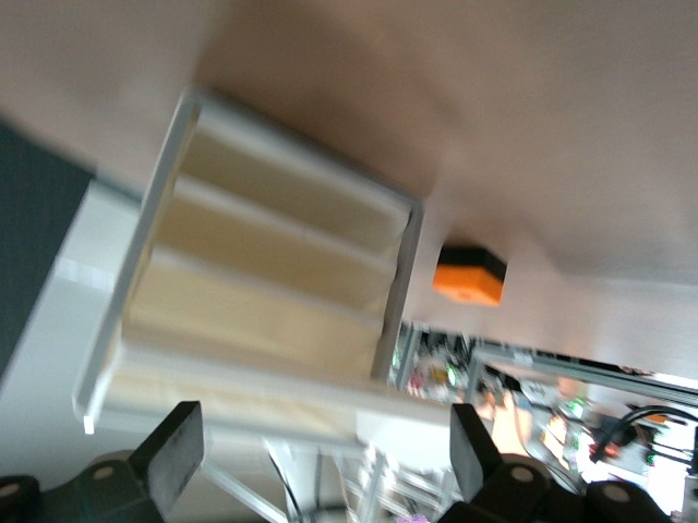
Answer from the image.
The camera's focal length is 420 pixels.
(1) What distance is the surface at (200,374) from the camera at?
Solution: Approximately 32 cm
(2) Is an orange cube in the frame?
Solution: Yes
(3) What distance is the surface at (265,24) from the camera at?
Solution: Approximately 28 cm
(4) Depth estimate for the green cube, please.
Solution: No green cube visible
